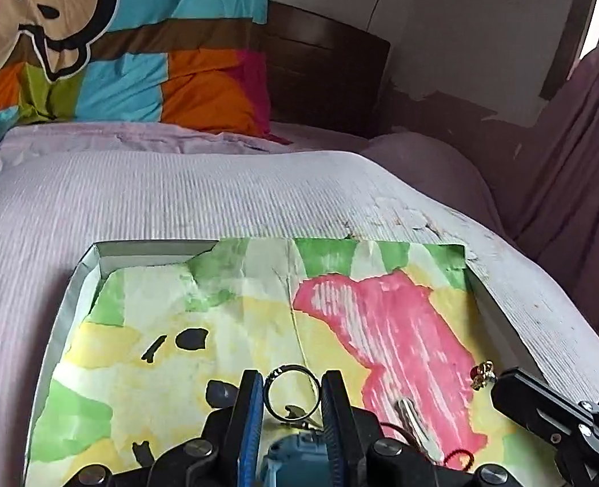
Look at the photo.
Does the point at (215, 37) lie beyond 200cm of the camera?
no
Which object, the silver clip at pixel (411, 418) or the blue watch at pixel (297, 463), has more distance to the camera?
silver clip
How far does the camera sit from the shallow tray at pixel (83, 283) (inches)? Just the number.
8.2
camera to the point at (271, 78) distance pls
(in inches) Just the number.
54.1
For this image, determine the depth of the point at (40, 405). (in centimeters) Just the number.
13.0
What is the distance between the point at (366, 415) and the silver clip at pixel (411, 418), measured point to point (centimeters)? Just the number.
15.2
